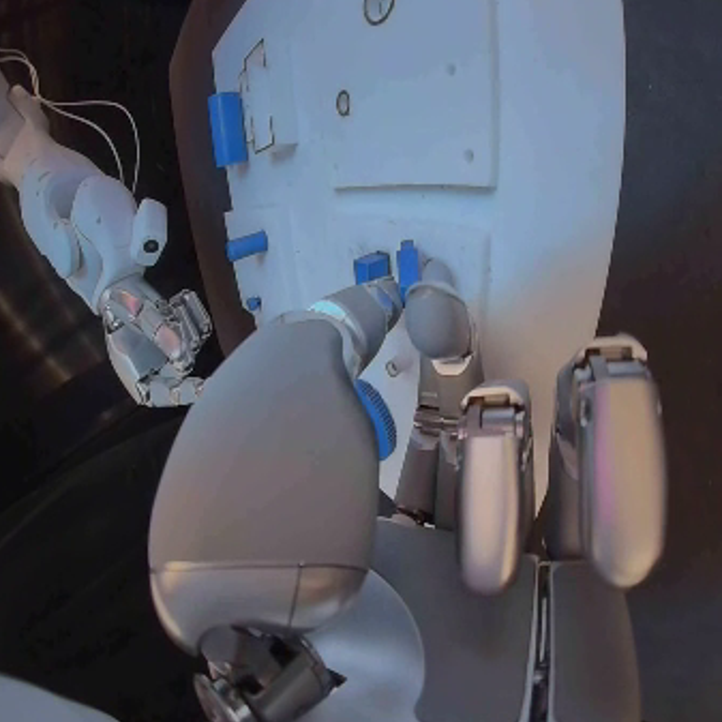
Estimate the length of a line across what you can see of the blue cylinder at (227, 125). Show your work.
Real span: about 6.3 cm
Edges: (224, 92), (231, 167)
Apparent span = sqrt((231 - 224)^2 + (167 - 92)^2) = 75 px
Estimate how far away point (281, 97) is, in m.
0.173
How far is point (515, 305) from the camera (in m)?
0.126
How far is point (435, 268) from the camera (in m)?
0.131
